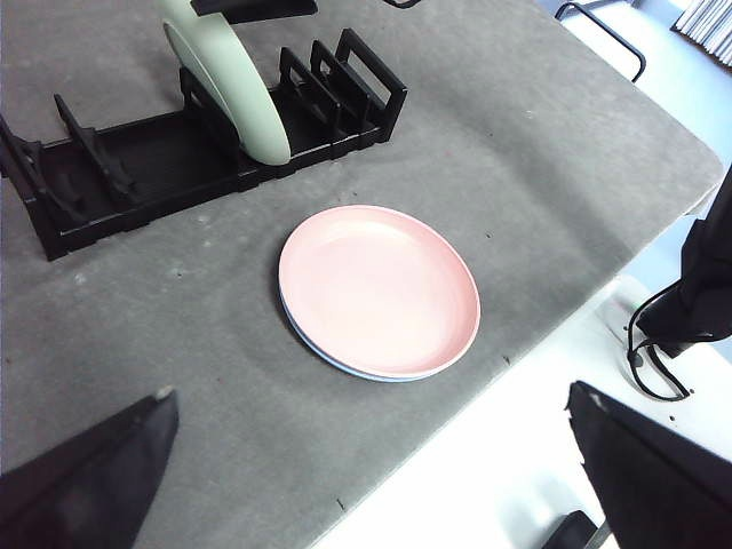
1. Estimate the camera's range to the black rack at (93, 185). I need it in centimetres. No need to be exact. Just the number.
50
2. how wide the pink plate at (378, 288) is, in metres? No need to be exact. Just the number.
0.20
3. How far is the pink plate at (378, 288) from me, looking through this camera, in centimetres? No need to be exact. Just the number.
53
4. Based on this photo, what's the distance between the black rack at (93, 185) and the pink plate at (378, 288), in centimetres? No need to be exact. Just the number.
29
